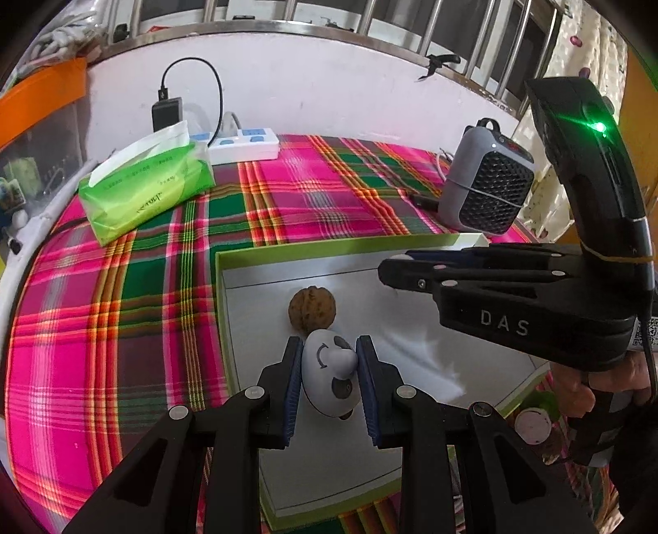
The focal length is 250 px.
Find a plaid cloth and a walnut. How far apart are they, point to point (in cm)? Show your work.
Plaid cloth: pixel (123, 307), depth ≈ 13.7 cm
Walnut: pixel (313, 309), depth ≈ 14.2 cm
Difference across the image ≈ 13.8 cm
Depth difference = 14.2 - 13.7 = 0.5 cm
Straight-line distance = sqrt(difference across the image^2 + depth difference^2) = sqrt(13.8^2 + 0.5^2) = 13.8 cm
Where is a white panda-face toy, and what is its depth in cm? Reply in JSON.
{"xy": [330, 378], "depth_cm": 10.4}
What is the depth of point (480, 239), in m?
0.22
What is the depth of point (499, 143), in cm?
19.1
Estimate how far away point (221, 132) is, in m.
0.28
